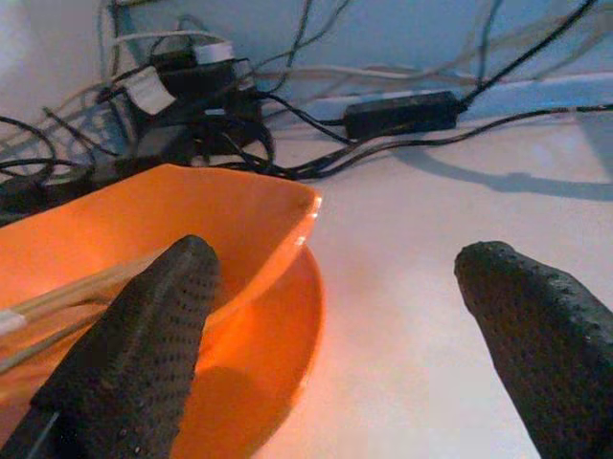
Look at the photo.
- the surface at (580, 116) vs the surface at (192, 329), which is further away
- The surface at (580, 116) is the farther one.
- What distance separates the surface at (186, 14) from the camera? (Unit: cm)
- Maybe 53 centimetres.
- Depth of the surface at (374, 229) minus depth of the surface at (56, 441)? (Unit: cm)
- By about 23 centimetres.
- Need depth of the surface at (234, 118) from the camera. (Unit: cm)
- The depth is 42 centimetres.
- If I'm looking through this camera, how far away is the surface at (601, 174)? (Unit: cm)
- The depth is 30 centimetres.
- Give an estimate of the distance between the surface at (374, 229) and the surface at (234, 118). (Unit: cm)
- The distance is about 22 centimetres.
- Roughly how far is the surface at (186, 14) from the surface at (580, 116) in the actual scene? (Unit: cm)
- approx 51 centimetres
